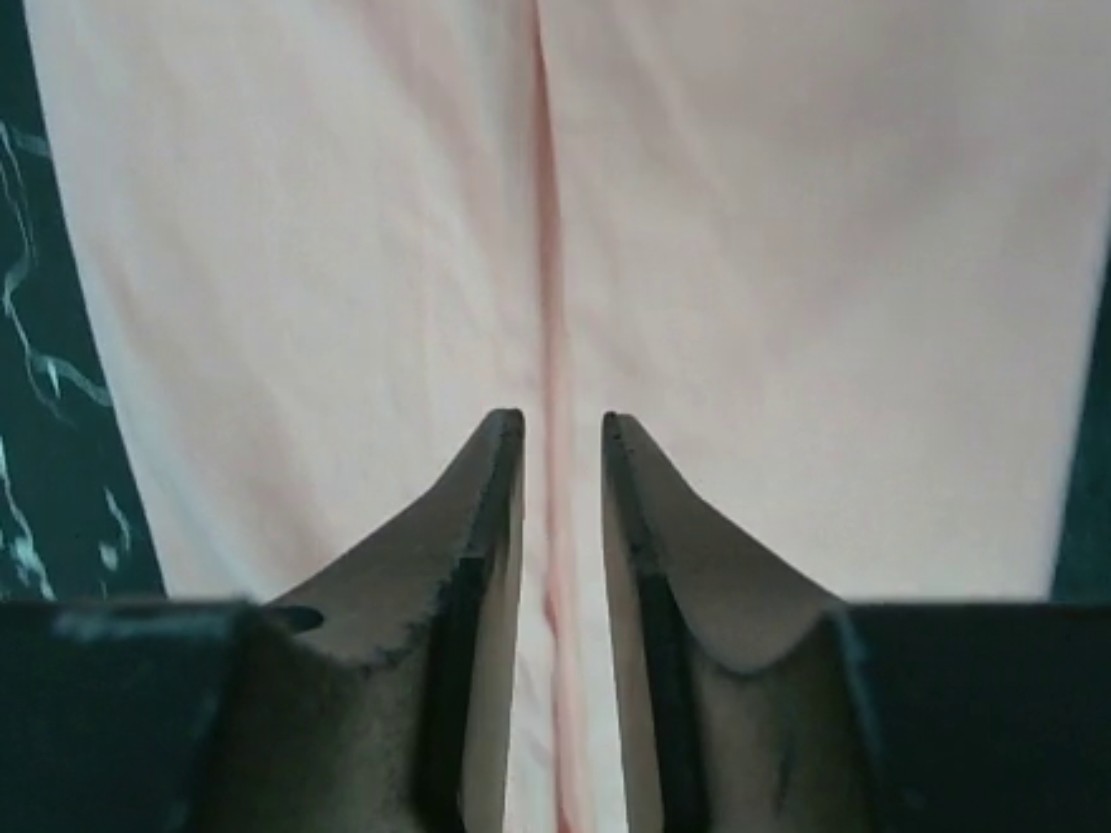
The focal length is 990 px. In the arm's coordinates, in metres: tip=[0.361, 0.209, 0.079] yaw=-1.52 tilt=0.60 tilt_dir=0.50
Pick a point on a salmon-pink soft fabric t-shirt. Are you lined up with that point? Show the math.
Salmon-pink soft fabric t-shirt: pixel (569, 56)
Spot straight below the gripper: (652, 298)
Gap right in the image ≈ -0.016 m
Gap up in the image ≈ 0.050 m
Image right, in the arm's axes = (cos(yaw), sin(yaw)) = (cos(-1.52), sin(-1.52)) = (0.051, -0.999)
Image up, in the arm's axes = (-sin(yaw), cos(yaw)) = (0.999, 0.051)
Move = gap right · image right + gap up · image up = -0.016 · (0.051, -0.999) + 0.050 · (0.999, 0.051) = (0.049, 0.019) m
Target = tip + move = (0.361, 0.209) + (0.049, 0.019) = (0.410, 0.228) m
Length of the move = √(0.049² + 0.019²) = 0.053 m
Lined up (within 0.02 m)? 0.053 ≥ 0.02, so no
